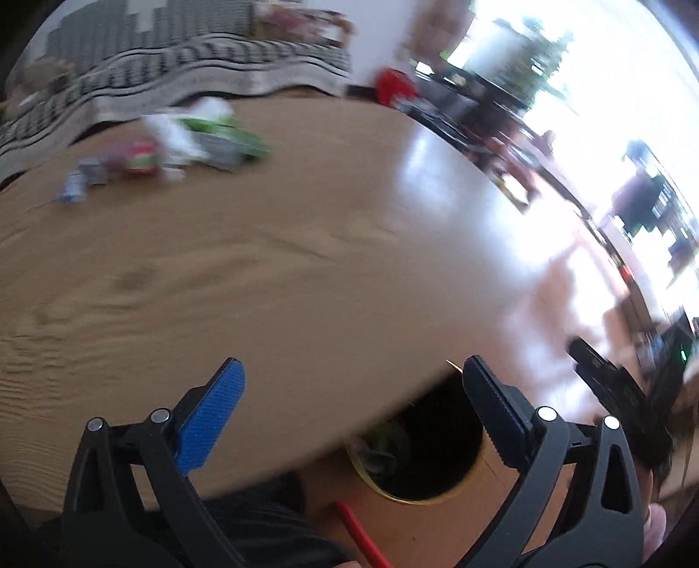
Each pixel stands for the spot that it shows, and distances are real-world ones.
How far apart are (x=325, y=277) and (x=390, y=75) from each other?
2411 millimetres

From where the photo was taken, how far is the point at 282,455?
0.429ft

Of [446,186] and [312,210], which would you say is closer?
[312,210]

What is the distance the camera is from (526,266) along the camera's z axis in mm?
316

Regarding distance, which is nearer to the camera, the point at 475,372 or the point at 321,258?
the point at 475,372

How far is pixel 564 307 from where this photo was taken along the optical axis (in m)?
1.143

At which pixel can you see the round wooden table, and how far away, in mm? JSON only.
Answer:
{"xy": [284, 262], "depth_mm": 211}

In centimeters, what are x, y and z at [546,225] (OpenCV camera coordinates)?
(152.7, -46.1, 166.8)

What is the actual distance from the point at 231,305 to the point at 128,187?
207mm

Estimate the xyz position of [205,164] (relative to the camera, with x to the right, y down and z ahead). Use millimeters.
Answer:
(-169, -139, 259)

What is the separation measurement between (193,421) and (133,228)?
21.5 centimetres

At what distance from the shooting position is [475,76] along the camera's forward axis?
1.144 m

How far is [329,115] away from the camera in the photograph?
41.6 centimetres

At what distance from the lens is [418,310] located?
220 mm

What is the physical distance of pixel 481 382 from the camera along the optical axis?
0.088 metres

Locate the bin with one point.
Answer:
(415, 455)

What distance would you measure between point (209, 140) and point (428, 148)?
1.236 feet

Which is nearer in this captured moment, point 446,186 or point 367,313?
point 367,313

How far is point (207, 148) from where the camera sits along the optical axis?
0.240 metres
